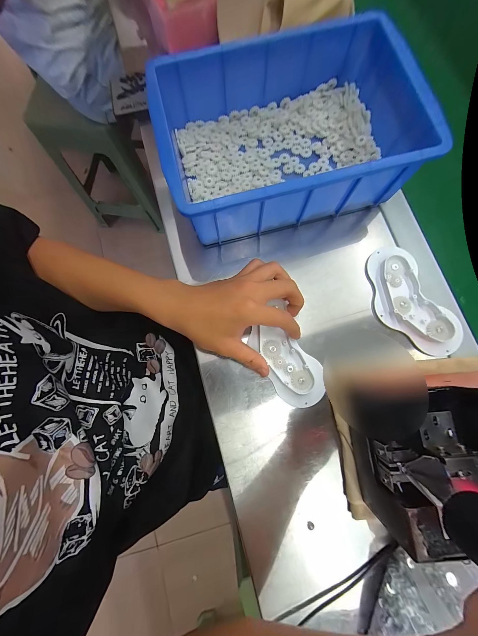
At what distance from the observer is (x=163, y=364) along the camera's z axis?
0.33 metres

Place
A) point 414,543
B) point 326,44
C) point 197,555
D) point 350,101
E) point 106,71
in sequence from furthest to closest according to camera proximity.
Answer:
point 197,555, point 106,71, point 350,101, point 326,44, point 414,543

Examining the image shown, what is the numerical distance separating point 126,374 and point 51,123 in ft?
3.17

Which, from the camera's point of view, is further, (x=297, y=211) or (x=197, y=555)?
(x=197, y=555)

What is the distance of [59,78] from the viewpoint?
61.1cm

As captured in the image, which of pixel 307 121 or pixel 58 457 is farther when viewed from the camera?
pixel 307 121

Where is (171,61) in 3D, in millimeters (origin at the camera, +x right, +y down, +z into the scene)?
(-79, -301, 265)

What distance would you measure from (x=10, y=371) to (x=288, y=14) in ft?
1.74

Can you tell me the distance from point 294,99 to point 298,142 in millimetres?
63

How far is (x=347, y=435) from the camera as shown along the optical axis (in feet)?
0.83

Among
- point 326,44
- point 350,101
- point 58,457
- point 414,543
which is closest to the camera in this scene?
point 414,543

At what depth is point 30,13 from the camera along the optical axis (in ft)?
1.71

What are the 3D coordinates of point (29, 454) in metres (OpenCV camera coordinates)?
(-0.171, 0.111, 0.178)

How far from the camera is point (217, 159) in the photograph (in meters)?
0.33

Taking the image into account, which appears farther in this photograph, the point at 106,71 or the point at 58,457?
the point at 106,71

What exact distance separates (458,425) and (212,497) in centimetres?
111.0

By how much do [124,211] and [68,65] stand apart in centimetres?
52.9

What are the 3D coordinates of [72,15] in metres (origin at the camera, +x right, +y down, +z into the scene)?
(-0.384, -0.700, 0.523)

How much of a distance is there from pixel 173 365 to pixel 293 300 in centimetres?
20.0

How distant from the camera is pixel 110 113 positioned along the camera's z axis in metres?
0.68

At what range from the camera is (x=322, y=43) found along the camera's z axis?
287 millimetres

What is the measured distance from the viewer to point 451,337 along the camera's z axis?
0.27 meters

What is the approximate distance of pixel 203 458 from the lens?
34.5cm
